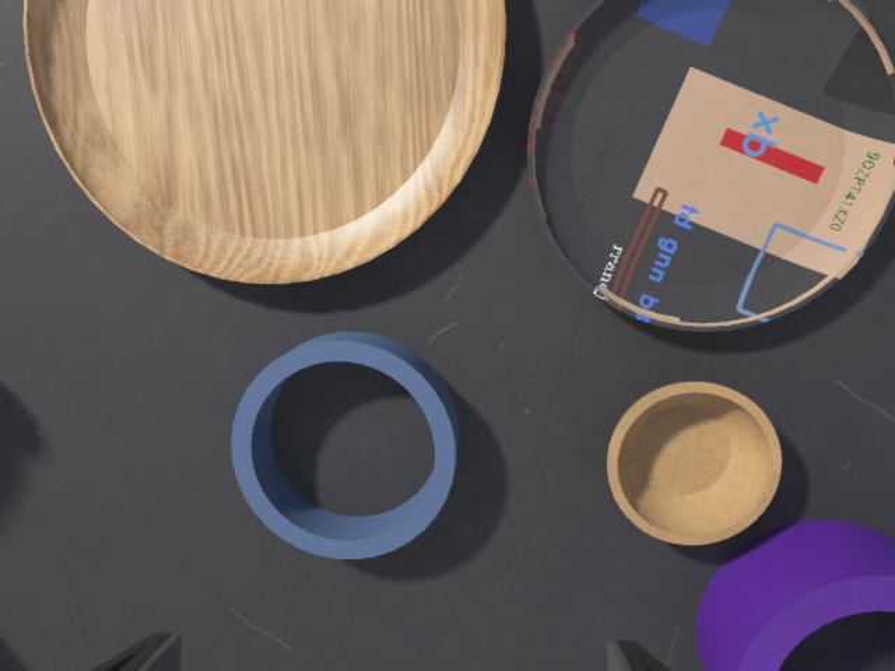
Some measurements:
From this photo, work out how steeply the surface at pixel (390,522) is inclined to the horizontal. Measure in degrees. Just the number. 89
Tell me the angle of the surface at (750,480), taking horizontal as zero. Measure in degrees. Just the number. 63
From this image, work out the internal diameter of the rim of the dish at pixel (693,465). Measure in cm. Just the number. 5.9
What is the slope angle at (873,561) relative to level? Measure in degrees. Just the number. 90
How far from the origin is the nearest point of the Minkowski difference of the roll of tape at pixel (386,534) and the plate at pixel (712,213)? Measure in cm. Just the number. 7.1
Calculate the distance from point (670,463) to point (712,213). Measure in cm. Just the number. 10.5
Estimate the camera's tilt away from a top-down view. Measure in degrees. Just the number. 10
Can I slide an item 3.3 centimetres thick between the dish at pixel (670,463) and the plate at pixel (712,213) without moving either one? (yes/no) No
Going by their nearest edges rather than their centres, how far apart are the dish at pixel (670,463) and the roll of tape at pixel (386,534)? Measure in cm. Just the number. 6.1
